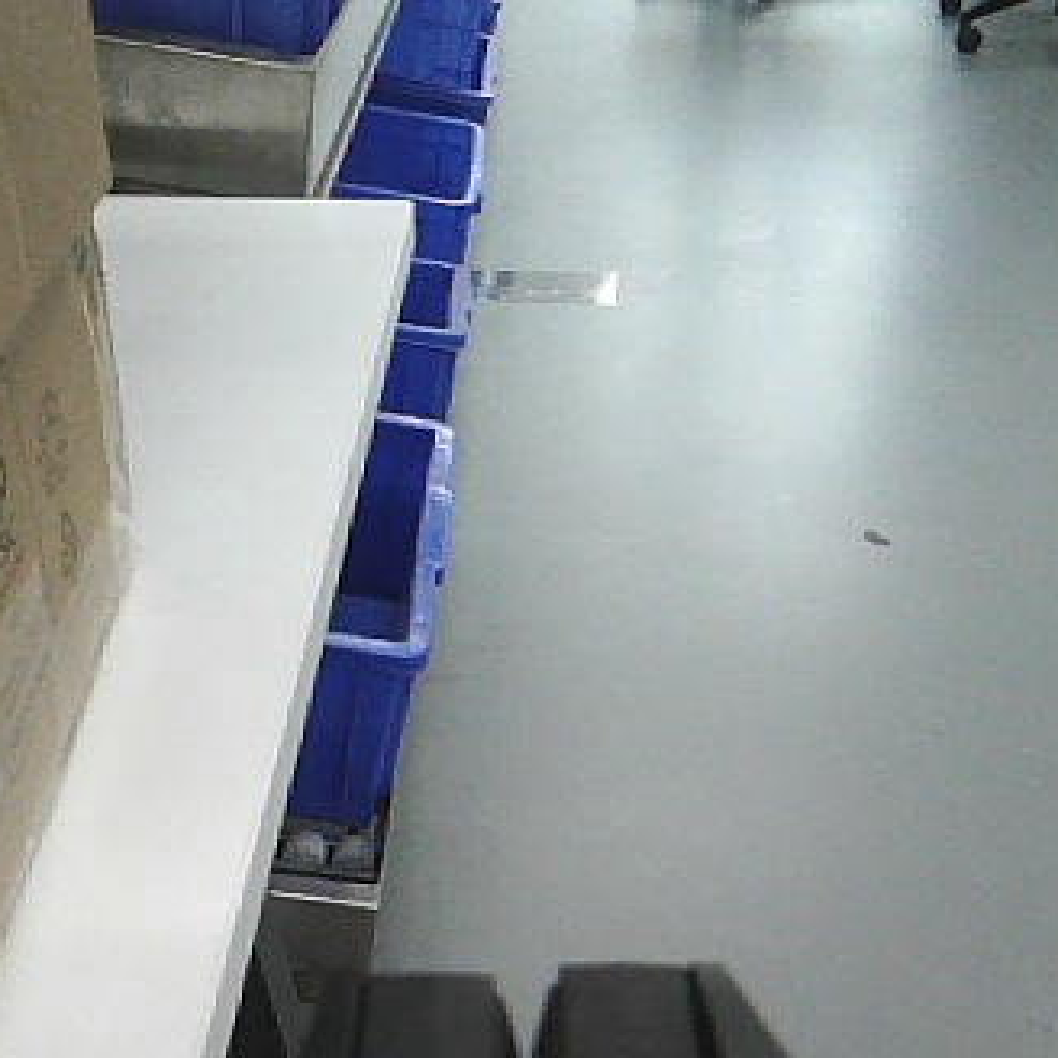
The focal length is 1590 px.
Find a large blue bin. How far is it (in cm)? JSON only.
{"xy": [353, 704], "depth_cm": 133.2}
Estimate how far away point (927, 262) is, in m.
2.801
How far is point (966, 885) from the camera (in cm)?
151.3
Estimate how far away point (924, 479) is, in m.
2.170
